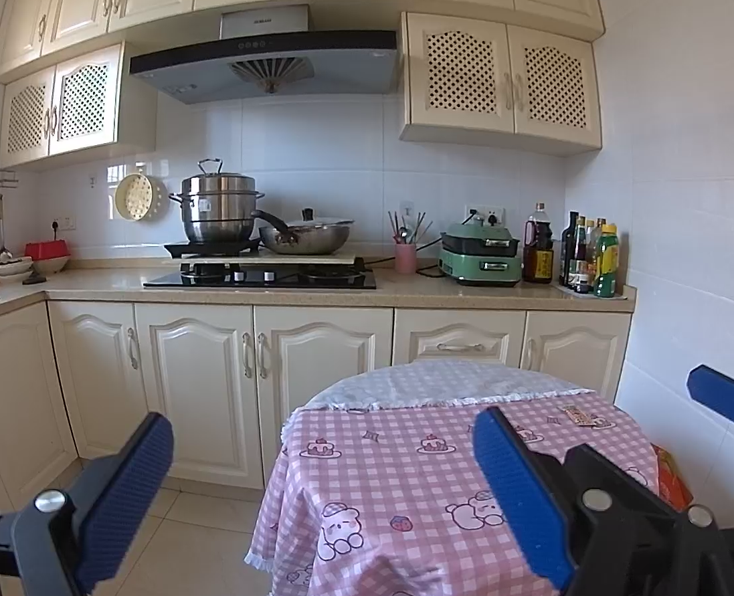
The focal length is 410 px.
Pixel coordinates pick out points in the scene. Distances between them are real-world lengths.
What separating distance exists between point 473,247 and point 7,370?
1.586 meters

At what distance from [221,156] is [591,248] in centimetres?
152.6

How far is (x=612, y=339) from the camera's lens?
1215 millimetres

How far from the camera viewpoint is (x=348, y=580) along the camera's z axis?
1.237 ft

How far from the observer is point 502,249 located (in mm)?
1269

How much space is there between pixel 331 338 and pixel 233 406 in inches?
15.74

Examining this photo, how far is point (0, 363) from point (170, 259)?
3.093 ft

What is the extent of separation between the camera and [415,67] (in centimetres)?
128.2

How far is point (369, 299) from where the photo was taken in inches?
46.25

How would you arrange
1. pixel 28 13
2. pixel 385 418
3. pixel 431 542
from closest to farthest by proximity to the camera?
1. pixel 431 542
2. pixel 385 418
3. pixel 28 13

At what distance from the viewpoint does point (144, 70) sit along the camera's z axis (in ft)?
3.578

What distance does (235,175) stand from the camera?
1.381 metres

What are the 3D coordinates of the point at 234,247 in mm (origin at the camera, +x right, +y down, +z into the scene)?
(-464, -181, 1395)

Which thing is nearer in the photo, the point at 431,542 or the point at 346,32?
the point at 431,542

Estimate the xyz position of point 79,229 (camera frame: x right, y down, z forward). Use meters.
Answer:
(-1.432, -0.357, 1.685)

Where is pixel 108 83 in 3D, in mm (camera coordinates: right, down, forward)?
(-1023, -887, 1266)

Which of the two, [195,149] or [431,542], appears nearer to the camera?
[431,542]

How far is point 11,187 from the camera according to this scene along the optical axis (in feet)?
4.567

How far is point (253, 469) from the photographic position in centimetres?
129.8

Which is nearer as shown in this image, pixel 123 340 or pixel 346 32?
pixel 346 32

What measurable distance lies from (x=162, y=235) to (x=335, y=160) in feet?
2.797

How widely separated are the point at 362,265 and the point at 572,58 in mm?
1185

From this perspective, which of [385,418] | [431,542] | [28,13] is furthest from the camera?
[28,13]
